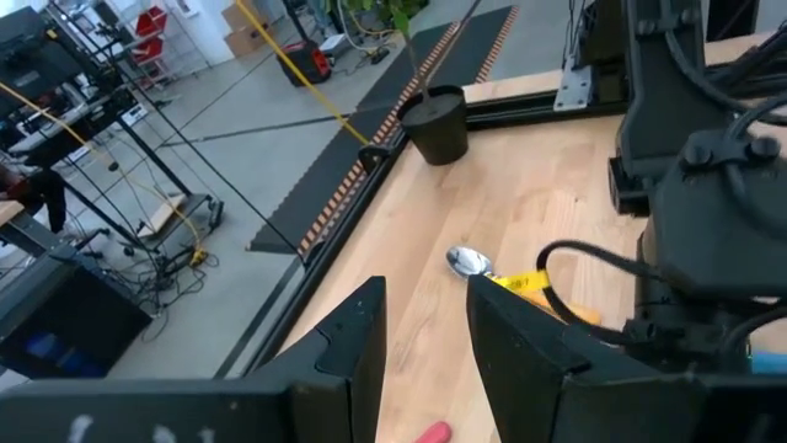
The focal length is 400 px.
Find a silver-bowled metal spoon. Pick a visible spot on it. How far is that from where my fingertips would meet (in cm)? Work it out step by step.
Where the fingertips would meet: at (433, 295), depth ~ 11.0 cm
Silver-bowled metal spoon: at (469, 262), depth ~ 48.4 cm
Forward = object depth - fingertip depth = 48.4 - 11.0 = 37.4 cm
Right of the fingertips ~ 7.8 cm
Down from the fingertips ~ 2.6 cm
Total distance = sqrt(forward**2 + right**2 + down**2) = sqrt(37.4**2 + 7.8**2 + 2.6**2) = 38.3 cm
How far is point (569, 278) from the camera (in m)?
0.443
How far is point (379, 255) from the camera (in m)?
0.599
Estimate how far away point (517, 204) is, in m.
0.558
